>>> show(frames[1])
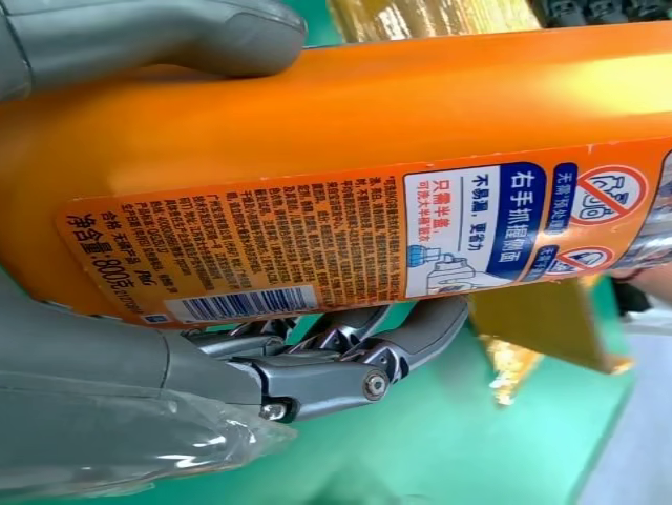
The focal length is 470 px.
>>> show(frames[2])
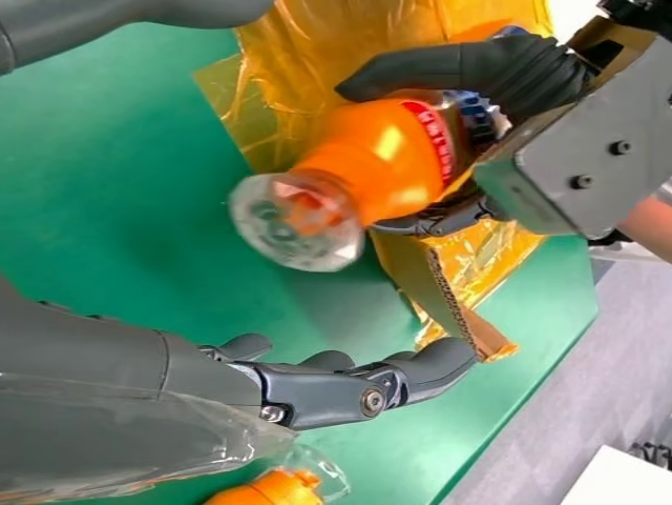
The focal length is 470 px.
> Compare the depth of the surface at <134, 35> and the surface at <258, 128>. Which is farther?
The surface at <258, 128>
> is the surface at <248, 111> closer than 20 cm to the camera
No
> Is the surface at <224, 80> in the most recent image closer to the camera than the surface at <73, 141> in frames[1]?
No
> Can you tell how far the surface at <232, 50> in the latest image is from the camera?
26.7 cm
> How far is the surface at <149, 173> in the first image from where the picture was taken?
8.9 cm
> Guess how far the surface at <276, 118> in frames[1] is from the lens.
9.1 cm
